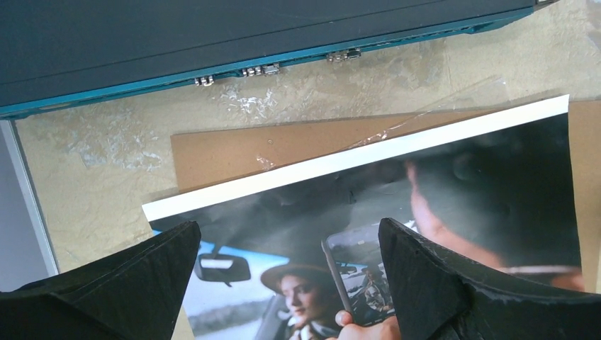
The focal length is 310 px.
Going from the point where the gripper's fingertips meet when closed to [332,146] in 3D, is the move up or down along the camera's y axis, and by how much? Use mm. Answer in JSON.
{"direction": "up", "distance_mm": 49}

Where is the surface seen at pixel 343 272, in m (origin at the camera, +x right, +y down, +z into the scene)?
(0.037, 0.097, 0.298)

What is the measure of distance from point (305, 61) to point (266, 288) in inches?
8.54

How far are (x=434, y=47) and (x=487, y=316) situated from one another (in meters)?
0.26

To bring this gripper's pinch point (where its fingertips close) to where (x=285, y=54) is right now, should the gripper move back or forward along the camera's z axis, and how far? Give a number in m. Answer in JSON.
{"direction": "forward", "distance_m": 0.077}

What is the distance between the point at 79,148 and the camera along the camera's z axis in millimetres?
275

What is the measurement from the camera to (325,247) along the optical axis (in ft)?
0.96

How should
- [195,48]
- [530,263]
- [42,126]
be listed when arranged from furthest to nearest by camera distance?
[530,263], [42,126], [195,48]

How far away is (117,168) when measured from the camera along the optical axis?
0.917ft

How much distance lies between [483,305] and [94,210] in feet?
1.07

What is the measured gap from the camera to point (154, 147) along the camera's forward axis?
10.89 inches

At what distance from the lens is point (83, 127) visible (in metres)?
0.27

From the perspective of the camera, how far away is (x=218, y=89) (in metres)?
0.27

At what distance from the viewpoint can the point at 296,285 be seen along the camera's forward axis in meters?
0.30

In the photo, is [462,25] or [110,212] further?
[110,212]

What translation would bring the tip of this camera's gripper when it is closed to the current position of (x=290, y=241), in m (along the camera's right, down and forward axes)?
(-0.006, 0.040, 0.143)

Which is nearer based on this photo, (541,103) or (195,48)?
(195,48)

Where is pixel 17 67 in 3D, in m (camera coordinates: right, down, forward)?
(-0.211, -0.077, 0.221)

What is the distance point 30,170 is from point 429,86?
37.4 centimetres

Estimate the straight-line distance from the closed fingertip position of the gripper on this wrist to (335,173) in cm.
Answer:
13.9

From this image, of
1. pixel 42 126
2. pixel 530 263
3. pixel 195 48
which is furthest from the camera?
pixel 530 263

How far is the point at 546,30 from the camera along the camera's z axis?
266 millimetres

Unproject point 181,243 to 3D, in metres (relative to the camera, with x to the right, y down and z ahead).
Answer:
(-0.050, 0.029, 0.124)

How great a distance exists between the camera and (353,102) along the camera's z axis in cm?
27.4

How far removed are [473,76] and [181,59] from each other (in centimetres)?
24.8

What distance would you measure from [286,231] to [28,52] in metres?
0.24

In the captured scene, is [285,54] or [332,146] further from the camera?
[332,146]
